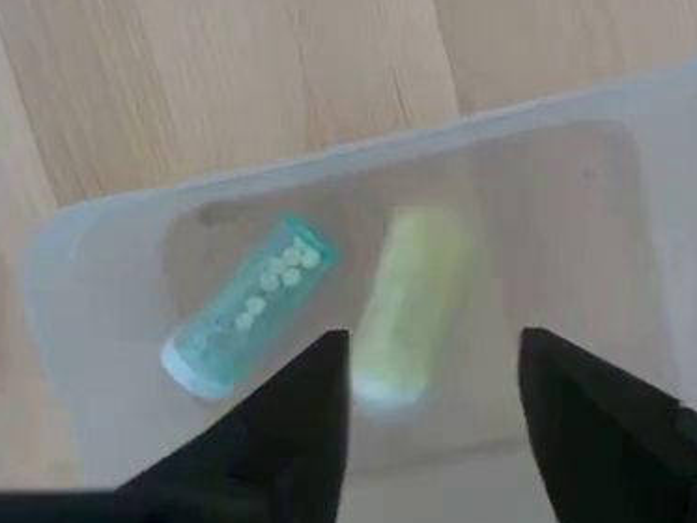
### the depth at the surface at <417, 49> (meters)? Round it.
Approx. 0.19 m

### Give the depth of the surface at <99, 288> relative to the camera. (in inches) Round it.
Approx. 8 in

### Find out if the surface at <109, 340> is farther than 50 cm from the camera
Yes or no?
No

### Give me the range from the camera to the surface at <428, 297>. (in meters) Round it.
Approx. 0.21 m

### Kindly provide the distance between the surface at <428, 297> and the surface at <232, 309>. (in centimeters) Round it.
Approx. 7 cm

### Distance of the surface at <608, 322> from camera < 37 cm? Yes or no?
Yes

